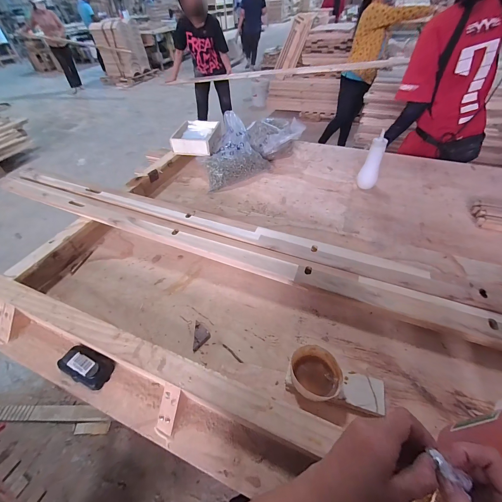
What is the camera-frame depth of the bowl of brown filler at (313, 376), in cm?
44.0
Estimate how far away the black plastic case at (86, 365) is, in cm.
47.9
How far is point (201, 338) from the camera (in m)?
0.518
